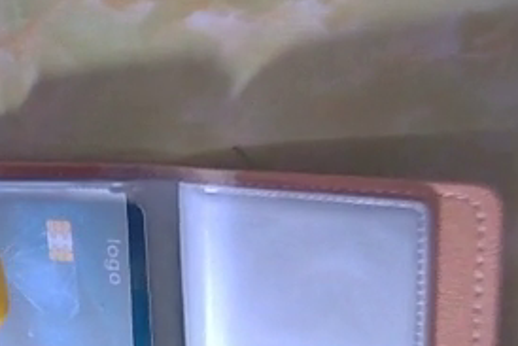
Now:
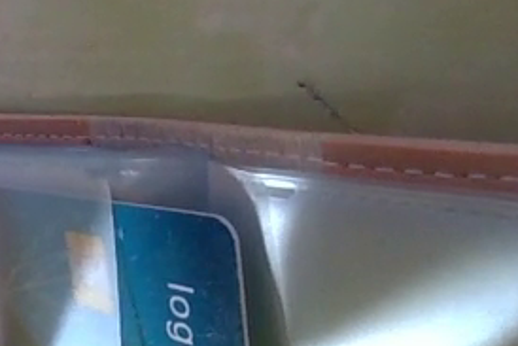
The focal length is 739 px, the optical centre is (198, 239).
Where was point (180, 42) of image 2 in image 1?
[169, 125]
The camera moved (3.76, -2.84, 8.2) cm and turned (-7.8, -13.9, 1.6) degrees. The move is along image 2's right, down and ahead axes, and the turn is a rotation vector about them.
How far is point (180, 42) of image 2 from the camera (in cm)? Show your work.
Same point in image 1: (169, 125)
Lens distortion: small
Without the rotation = (169, 125) rotated by (7.8, 13.9, -1.6) degrees = (348, 14)
Disparity in x = 348 - 180 = 168 px
Pixels from centre = 348 - 198 = 150 px
Depth = (focal length * move right - pixels from centre * move ahead) / disparity = (739 * 3.76 - 150 * 8.2) / 168 = (2778.64 - 1230) / 168 = 1548.64 / 168 = 9.2 cm
